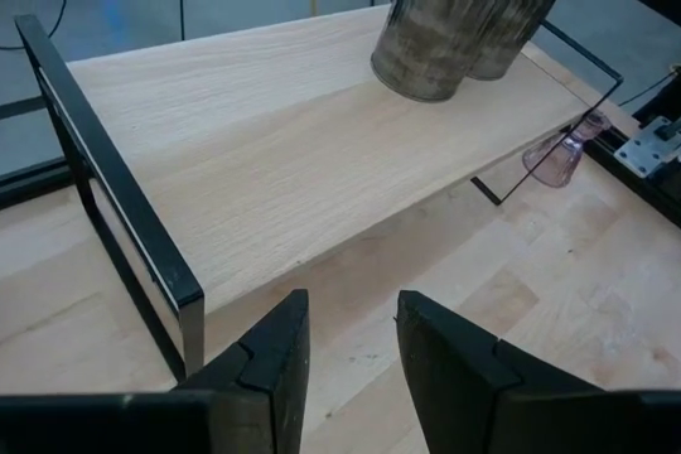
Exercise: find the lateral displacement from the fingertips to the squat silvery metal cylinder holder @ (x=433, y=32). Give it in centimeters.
Best guess: 7.2 centimeters right.
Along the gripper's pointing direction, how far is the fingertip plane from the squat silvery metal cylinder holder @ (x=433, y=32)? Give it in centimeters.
21.0 centimeters along the approach axis.
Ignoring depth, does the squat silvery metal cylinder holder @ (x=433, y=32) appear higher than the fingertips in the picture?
Yes.
